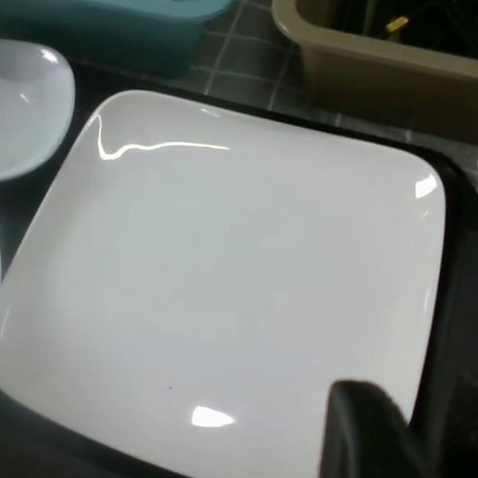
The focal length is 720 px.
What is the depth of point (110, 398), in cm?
40.2
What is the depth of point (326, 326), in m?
0.419
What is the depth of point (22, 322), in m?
0.424
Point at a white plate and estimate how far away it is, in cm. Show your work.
Location: (220, 282)
Endpoints: (20, 246), (426, 347)
Span in the image = sqrt((426 - 20)**2 + (347 - 246)**2) = 418 px
True span ~ 24.3 cm
Depth = focal length * true span / span in the image = 720 * 24.3 / 418 = 41.9 cm
